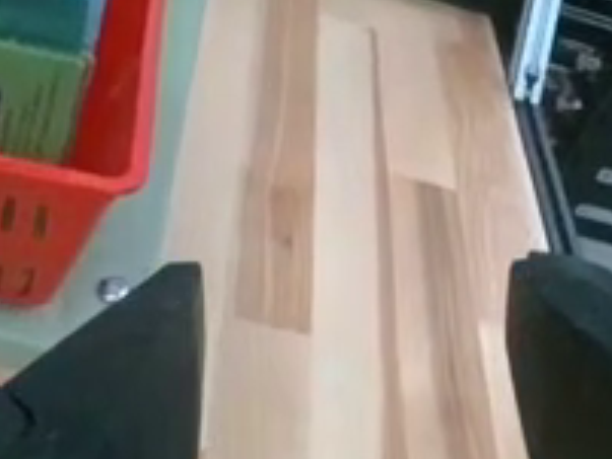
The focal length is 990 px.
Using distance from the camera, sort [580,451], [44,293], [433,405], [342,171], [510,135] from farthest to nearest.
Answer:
[510,135] > [342,171] > [433,405] > [44,293] > [580,451]

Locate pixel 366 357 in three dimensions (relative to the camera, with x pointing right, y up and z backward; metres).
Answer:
(0.028, -0.059, -0.471)

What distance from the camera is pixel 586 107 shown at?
823mm

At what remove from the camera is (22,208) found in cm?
22.0

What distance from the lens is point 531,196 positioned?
608 millimetres

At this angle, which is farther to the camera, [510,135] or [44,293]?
[510,135]

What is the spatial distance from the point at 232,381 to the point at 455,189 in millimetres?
215

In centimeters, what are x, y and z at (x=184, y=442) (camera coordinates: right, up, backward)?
(-1.1, -1.9, -9.2)

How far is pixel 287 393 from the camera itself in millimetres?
439

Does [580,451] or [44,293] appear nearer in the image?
[580,451]

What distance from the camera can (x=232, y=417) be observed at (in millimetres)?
421

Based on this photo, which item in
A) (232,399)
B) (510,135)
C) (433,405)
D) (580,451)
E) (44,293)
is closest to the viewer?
(580,451)

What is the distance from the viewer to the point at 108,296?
26.3 centimetres

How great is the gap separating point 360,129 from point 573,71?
281 mm

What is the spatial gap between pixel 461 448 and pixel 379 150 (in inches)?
8.03

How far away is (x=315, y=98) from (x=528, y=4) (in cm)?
20.4

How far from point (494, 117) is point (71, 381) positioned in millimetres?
612

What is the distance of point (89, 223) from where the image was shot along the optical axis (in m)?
0.22

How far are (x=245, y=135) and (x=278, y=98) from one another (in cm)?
5.0

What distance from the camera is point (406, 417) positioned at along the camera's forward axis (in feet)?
1.48

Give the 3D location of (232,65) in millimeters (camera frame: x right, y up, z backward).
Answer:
(-46, 103, -608)

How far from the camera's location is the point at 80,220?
0.22 m
